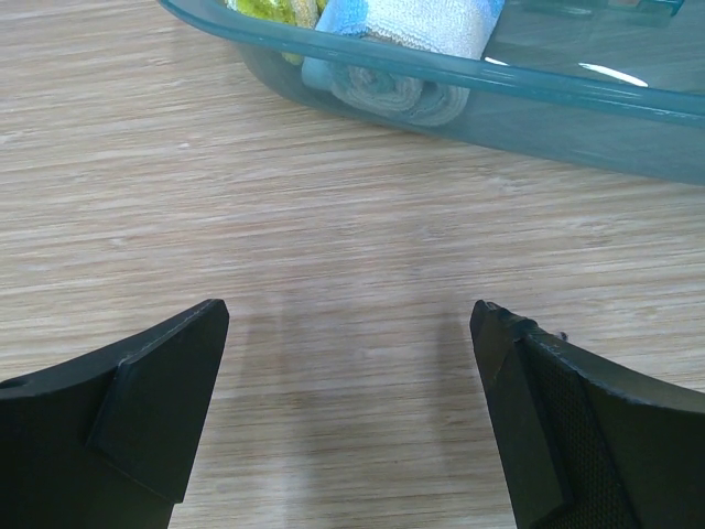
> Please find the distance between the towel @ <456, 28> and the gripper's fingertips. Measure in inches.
4.5 inches
